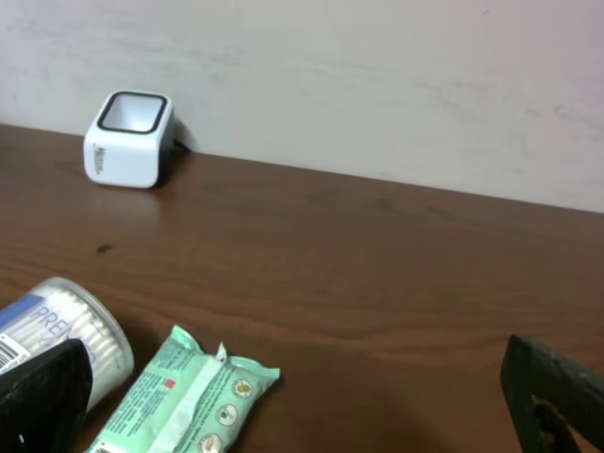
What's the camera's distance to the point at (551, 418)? The point at (551, 418) is at a depth of 0.084 metres.
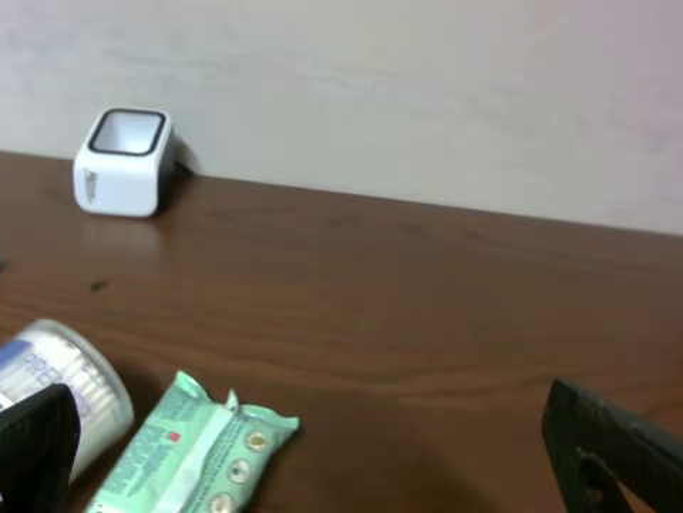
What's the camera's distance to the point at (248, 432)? The point at (248, 432) is at a depth of 0.249 metres.
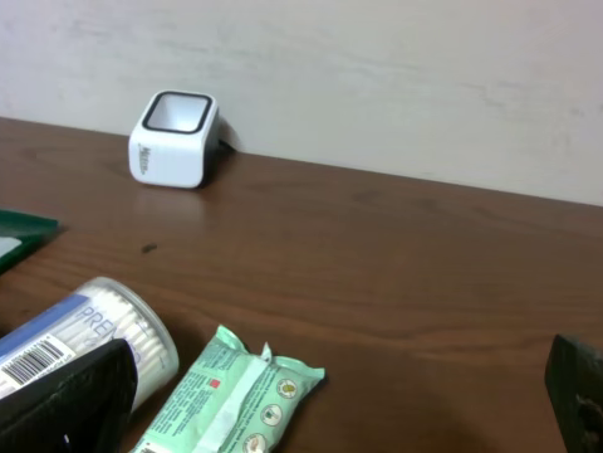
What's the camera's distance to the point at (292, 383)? The point at (292, 383) is at a depth of 0.253 metres.
